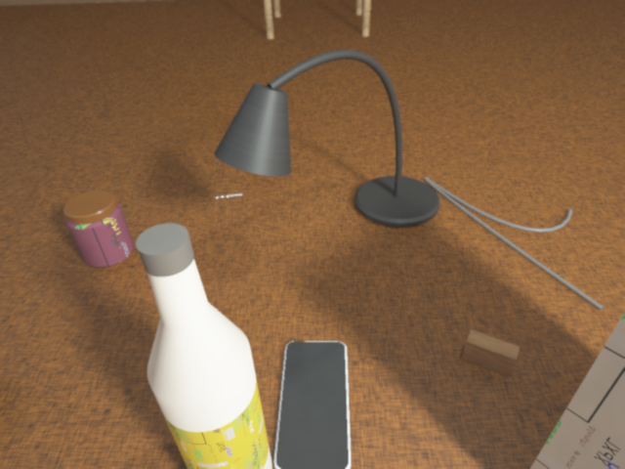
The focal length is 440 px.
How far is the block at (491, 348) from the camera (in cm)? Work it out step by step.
Actual span ~ 3.7 cm
Edges: (485, 366), (496, 338)
Apparent span = sqrt((496 - 485)**2 + (366 - 338)**2) = 30 px
Depth = focal length * actual span / apparent span = 440 * 3.7 / 30 = 54.3 cm
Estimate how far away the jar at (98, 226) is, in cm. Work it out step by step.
Actual span ~ 11.9 cm
Edges: (83, 193), (116, 264)
Apparent span = sqrt((116 - 83)**2 + (264 - 193)**2) = 78 px
Depth = focal length * actual span / apparent span = 440 * 11.9 / 78 = 67.1 cm
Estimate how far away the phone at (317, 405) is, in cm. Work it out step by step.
Actual span ~ 7.6 cm
Edges: (279, 405), (348, 405)
Apparent span = 348 - 279 = 69 px
Depth = focal length * actual span / apparent span = 440 * 7.6 / 69 = 48.5 cm
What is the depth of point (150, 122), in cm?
113.4
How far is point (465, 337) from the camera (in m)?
0.564
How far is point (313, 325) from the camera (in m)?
0.587
